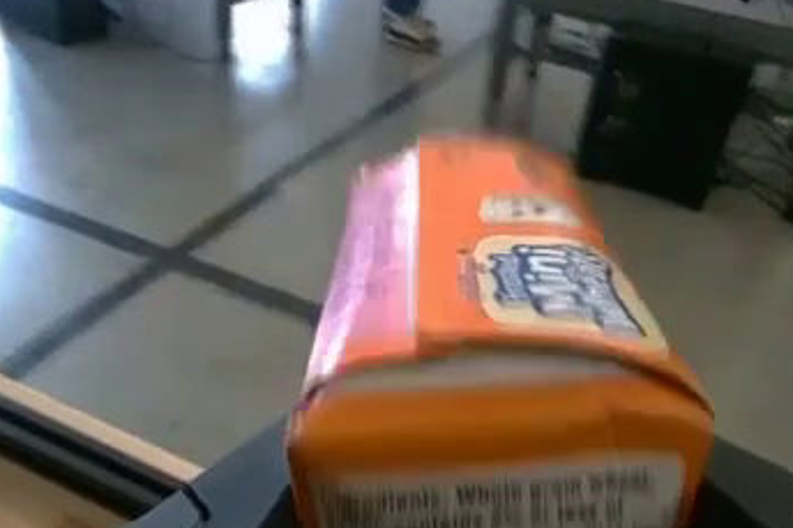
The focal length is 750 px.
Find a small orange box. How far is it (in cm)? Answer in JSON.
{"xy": [494, 393], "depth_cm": 6.9}
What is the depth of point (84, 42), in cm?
306.9
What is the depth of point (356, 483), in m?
0.07
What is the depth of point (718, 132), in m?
2.35
